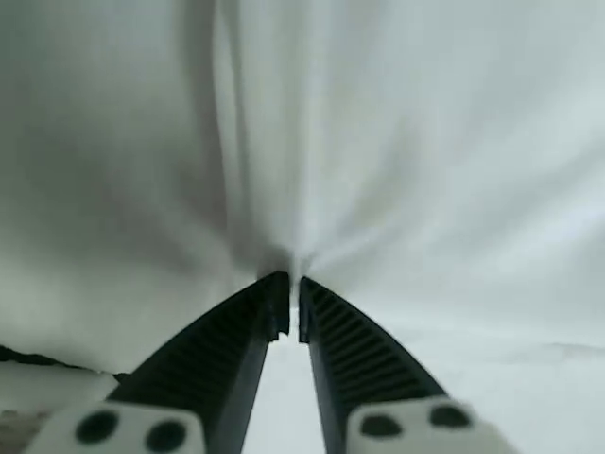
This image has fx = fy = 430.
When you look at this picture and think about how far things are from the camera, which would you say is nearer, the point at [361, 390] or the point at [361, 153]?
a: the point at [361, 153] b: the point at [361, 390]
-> b
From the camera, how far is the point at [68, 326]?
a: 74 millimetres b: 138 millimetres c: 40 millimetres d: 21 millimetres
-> b
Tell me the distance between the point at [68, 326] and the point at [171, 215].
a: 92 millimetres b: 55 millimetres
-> b
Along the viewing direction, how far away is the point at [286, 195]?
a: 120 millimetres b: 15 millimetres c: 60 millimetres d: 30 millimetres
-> a
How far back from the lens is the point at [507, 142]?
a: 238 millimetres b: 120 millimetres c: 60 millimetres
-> b
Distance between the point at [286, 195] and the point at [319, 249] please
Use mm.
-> 20 millimetres
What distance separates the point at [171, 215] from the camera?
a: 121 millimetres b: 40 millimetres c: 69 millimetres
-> a
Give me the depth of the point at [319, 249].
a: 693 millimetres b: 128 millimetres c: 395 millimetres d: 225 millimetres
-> b
